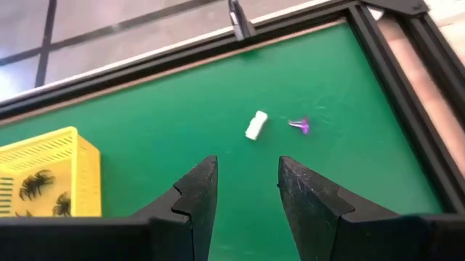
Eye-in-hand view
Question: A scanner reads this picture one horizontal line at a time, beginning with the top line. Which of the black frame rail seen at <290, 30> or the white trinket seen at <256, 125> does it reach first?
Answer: The black frame rail

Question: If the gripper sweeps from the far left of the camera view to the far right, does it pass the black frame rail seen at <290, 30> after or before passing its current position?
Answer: After

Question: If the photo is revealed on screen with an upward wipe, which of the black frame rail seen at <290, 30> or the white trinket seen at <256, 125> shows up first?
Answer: The white trinket

